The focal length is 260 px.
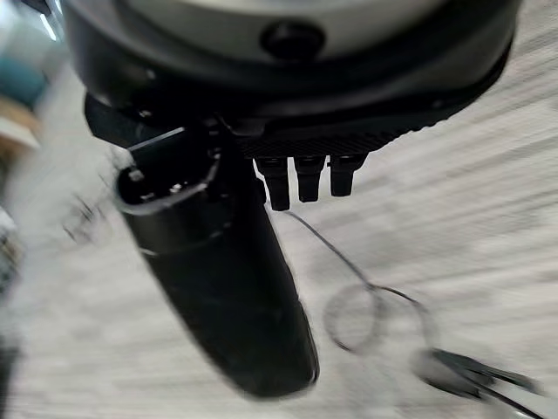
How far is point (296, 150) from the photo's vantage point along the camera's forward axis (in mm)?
75

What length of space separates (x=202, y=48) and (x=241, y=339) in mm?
70

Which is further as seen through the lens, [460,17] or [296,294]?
[296,294]

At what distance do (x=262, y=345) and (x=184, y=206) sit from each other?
0.05m

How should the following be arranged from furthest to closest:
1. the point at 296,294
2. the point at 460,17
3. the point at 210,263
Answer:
the point at 296,294
the point at 210,263
the point at 460,17

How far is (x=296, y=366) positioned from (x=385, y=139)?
75 millimetres

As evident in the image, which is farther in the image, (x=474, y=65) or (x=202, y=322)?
(x=202, y=322)

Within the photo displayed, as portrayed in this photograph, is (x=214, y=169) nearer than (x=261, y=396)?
Yes

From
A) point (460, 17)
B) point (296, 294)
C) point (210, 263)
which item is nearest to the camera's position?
point (460, 17)

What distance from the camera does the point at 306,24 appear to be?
43 millimetres

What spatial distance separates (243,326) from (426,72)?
0.07 meters

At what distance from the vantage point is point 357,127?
0.209ft

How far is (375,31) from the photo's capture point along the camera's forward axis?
0.04 metres

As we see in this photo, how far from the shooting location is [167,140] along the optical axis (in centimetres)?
5.8

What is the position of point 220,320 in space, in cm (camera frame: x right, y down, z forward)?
(-1.6, 2.8, 7.1)

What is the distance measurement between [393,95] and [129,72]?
0.05 metres

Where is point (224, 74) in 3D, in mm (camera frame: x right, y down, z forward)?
(-10, -26, 48)

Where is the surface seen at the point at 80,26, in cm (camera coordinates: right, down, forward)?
(-3.2, -3.1, 4.3)

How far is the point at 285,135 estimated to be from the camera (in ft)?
0.21

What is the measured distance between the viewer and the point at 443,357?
0.48m

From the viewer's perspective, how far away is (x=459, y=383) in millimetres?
444

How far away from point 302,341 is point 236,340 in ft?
0.08

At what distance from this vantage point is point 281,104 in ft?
0.17
